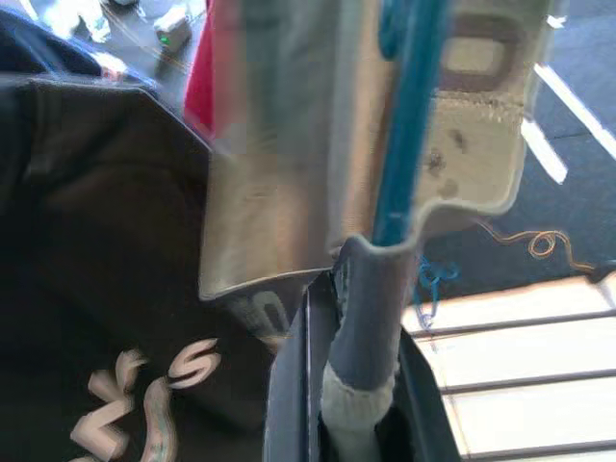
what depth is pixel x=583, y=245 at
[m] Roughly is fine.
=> 0.88 m
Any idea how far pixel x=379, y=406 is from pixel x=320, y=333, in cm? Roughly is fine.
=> 2 cm
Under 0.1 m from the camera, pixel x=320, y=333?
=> yes
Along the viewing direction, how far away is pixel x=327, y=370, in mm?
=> 65 mm
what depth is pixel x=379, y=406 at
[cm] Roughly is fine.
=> 6 cm
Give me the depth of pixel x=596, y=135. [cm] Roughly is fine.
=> 105 cm
